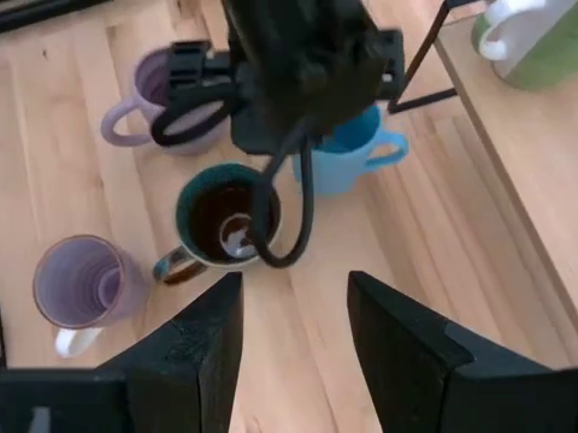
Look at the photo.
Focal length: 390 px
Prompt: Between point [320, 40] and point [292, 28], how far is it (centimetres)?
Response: 1.4 cm

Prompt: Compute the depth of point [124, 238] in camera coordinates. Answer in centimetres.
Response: 45.4 cm

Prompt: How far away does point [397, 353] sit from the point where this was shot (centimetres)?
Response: 7.7 cm

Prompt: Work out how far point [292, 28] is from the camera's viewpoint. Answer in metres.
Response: 0.160 m

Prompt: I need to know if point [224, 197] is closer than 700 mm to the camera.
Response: Yes

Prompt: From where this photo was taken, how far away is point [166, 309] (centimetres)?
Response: 43.3 cm

